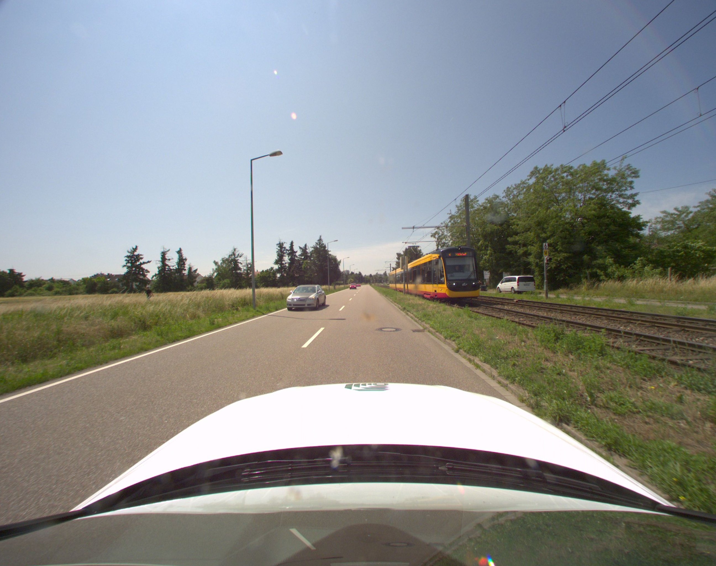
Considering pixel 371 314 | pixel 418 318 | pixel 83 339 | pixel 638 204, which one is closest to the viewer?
pixel 83 339

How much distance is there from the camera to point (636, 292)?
18.1 metres

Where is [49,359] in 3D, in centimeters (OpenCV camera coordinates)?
(-657, 162, 562)

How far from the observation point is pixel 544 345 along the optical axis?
491 cm

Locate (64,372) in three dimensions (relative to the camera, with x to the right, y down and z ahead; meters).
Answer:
(-5.35, 1.61, 4.79)

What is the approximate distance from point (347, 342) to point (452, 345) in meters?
2.61

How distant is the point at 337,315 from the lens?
13107mm

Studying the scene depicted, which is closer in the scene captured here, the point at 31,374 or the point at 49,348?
the point at 31,374

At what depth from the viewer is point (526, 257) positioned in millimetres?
28951

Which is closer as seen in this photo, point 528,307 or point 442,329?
point 442,329

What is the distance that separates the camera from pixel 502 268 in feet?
118

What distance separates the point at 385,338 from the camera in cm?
738

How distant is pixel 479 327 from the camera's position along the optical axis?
6925 mm

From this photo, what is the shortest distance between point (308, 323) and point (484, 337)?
6680mm

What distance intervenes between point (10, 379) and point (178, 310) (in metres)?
7.15

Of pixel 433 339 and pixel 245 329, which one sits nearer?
pixel 433 339

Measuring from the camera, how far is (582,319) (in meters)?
9.14

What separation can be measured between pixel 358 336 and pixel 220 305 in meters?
9.72

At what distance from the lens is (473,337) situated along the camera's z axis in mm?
5775

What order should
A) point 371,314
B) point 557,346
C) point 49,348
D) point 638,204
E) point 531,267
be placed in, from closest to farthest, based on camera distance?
point 557,346 < point 49,348 < point 371,314 < point 638,204 < point 531,267

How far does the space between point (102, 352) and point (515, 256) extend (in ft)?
128

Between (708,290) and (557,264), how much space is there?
10.4 metres

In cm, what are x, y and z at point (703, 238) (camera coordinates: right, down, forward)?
(3166, -395, 2489)
